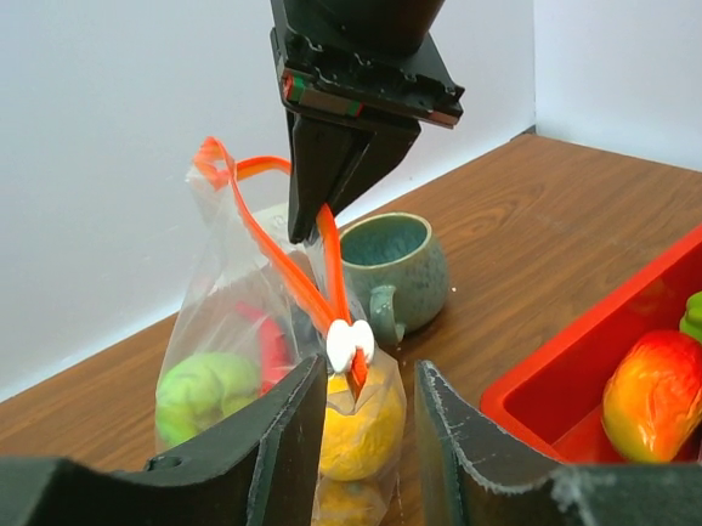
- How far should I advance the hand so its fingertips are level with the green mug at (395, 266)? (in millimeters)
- Something like 199 millimeters.
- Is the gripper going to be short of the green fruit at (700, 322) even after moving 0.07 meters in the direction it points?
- yes
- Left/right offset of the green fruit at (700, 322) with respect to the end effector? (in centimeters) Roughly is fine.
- 22 centimeters to the right.
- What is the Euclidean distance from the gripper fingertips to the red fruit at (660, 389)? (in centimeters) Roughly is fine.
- That's about 21 centimeters.
